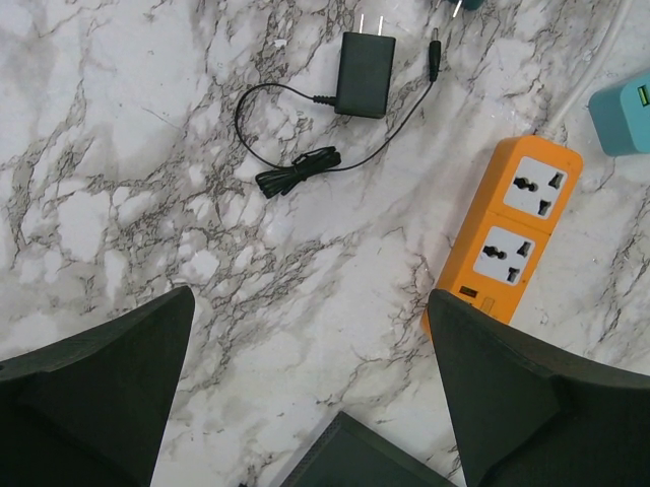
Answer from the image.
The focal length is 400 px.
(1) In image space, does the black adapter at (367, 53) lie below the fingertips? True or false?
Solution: false
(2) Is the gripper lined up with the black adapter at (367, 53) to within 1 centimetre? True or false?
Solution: false
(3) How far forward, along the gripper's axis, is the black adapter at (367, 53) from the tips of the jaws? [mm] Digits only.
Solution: 180
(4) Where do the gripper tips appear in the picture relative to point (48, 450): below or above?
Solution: above
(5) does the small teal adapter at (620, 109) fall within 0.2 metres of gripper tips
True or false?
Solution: false
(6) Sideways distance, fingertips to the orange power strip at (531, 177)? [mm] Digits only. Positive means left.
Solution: -142
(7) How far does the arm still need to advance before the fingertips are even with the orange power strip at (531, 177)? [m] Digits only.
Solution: 0.123
